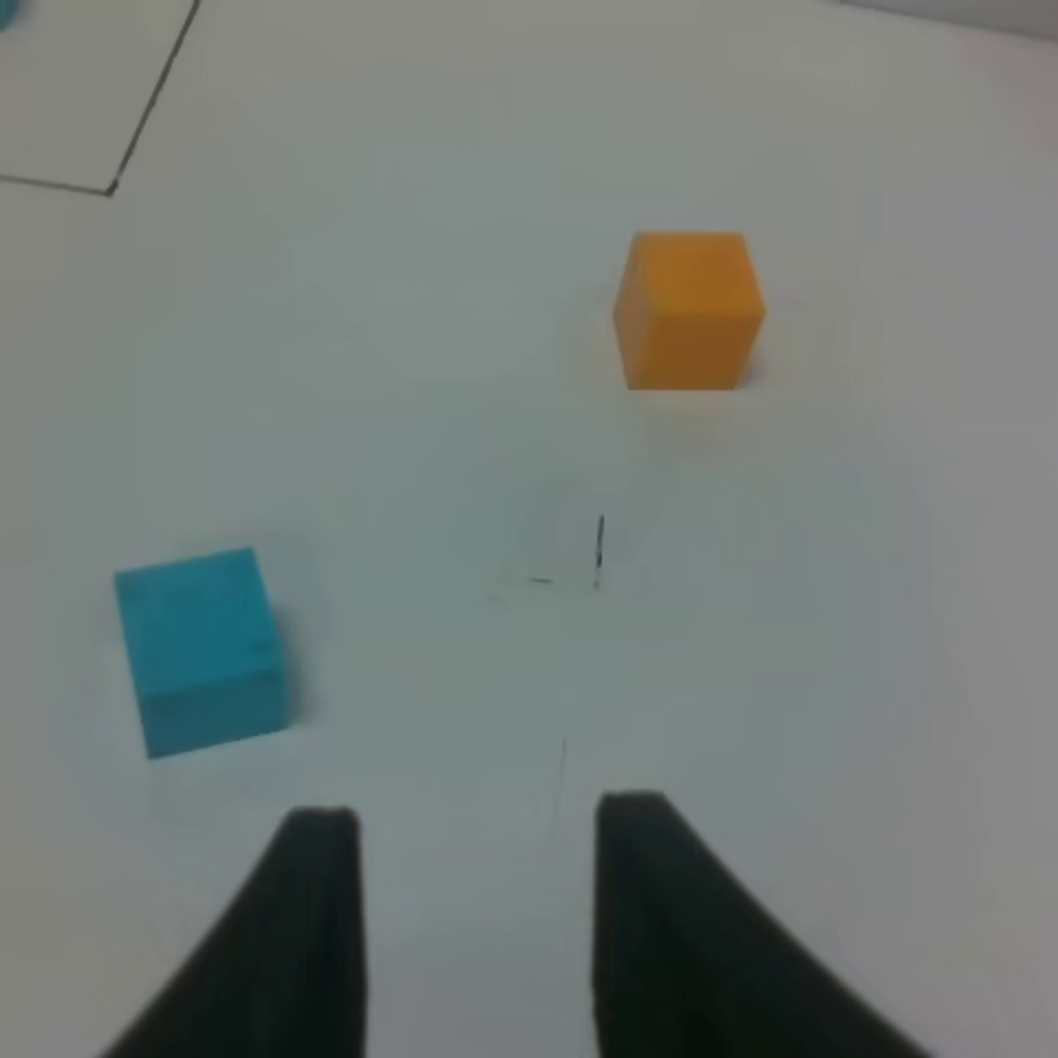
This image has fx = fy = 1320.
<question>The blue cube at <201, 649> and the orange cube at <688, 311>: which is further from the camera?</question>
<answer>orange cube</answer>
